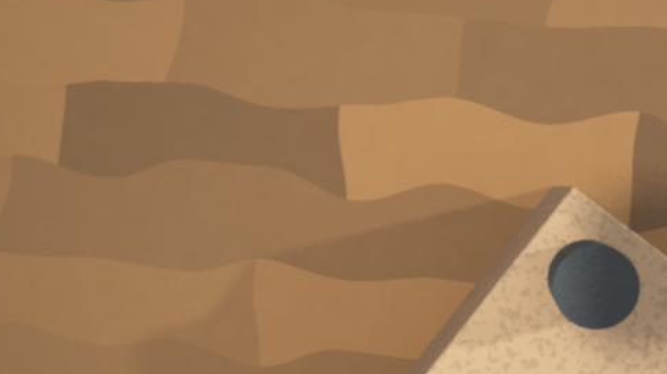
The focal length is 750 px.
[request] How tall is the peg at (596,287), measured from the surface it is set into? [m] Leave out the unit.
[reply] 0.020
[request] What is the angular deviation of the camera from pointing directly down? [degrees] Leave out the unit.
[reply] 12
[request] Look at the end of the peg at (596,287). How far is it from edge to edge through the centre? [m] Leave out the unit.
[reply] 0.022
